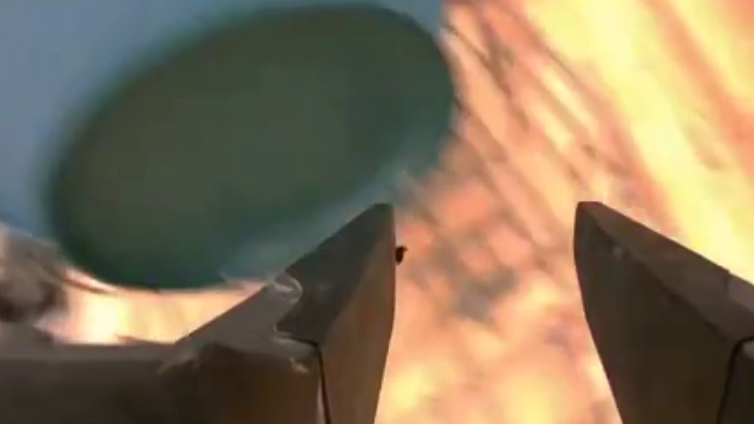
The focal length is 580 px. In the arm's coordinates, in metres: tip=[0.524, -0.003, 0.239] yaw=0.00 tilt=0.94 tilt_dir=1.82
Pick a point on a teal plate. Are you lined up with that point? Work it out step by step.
Teal plate: at (245, 139)
Spot straight below the gripper: (603, 396)
Error right in the picture: about -0.141 m
Error up in the picture: about 0.103 m
Picture right, in the arm's axes = (cos(yaw), sin(yaw)) = (cos(0.00), sin(0.00)) = (1.000, 0.000)
Picture up, in the arm's axes = (-sin(yaw), cos(yaw)) = (0.000, 1.000)
Move = error right * picture right + error up * picture up = -0.141 * (1.000, 0.000) + 0.103 * (0.000, 1.000) = (-0.141, 0.103) m
Target = tip + move = (0.524, -0.003) + (-0.141, 0.103) = (0.383, 0.100) m
Length of the move = sqrt((-0.141)^2 + 0.103^2) = 0.175 m
Lined up (within 0.02 m)? 0.175 >= 0.02, so no
